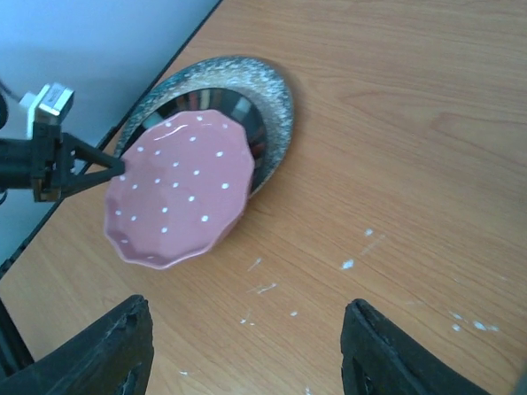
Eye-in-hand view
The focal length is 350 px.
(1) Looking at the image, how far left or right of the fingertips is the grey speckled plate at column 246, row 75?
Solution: Left by 0.1 inches.
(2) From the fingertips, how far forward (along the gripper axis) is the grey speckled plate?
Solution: 17.2 inches.
